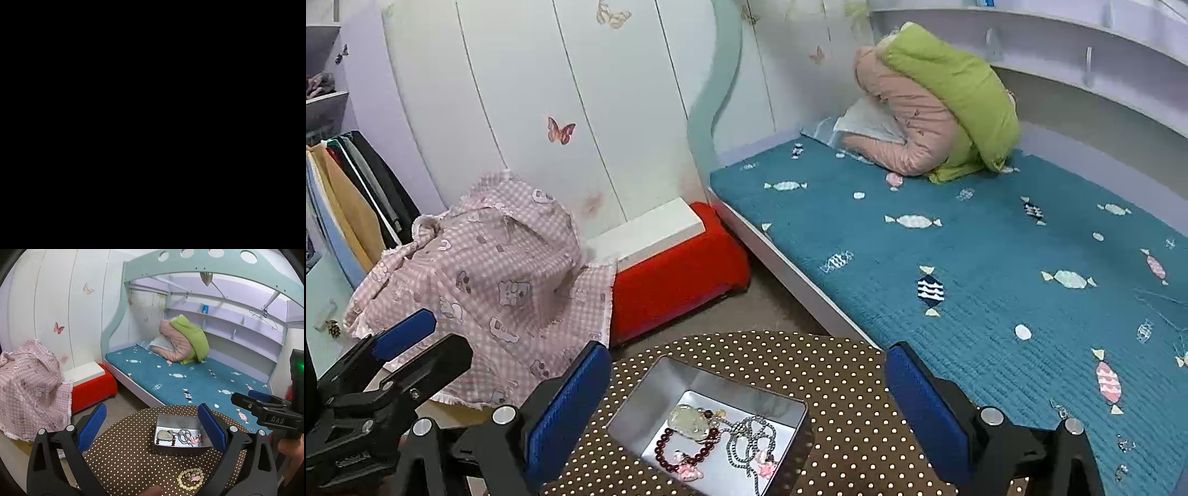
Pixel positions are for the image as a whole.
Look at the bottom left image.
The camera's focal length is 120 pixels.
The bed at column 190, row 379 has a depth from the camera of 1071 mm.
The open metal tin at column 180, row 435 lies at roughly 298 mm from the camera.
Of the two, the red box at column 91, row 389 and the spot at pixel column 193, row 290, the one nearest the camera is the red box at column 91, row 389.
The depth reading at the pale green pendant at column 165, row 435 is 287 mm.
